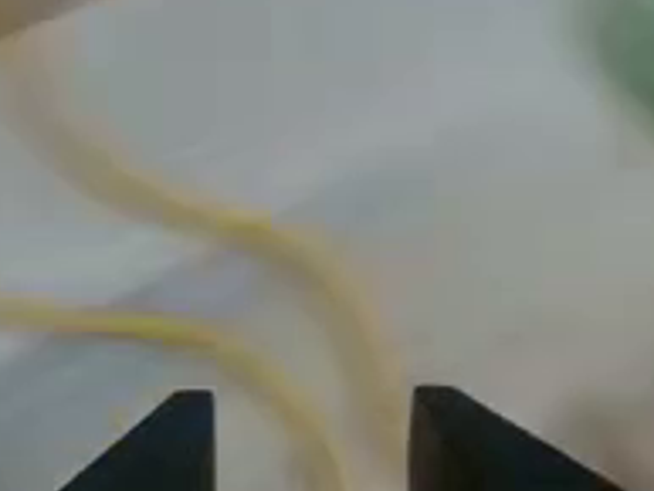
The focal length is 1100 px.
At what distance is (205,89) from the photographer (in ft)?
0.560

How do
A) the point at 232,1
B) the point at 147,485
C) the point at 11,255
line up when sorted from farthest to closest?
the point at 232,1 → the point at 11,255 → the point at 147,485

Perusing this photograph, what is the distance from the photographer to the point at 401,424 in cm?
16.5

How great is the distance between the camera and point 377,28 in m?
0.182

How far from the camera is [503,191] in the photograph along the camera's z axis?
181 mm

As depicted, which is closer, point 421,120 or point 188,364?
point 188,364

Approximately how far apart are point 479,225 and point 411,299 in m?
0.017

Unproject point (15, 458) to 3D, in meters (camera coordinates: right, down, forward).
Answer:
(-0.043, 0.029, 0.147)

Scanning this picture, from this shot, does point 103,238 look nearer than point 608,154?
Yes

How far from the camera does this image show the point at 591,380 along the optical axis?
0.577 ft

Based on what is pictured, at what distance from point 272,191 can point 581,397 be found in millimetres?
58

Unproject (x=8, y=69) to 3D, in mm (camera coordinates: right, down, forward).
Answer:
(-48, -27, 162)

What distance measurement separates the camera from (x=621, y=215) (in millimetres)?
186

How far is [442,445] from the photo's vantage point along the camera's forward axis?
9.4 centimetres

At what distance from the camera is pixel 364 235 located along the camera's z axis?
172 mm

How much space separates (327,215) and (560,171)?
0.136 ft

